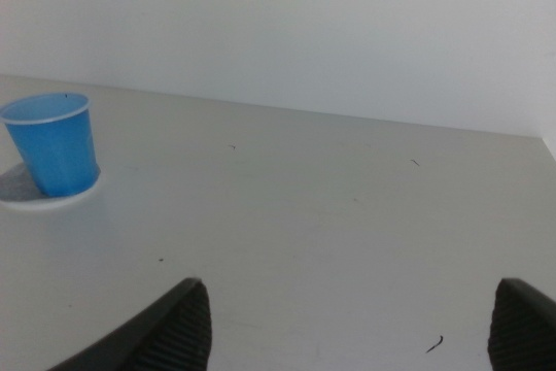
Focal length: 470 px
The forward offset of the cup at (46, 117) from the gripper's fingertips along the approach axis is 30.7 centimeters.
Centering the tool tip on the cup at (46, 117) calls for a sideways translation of 25.8 centimeters to the left.
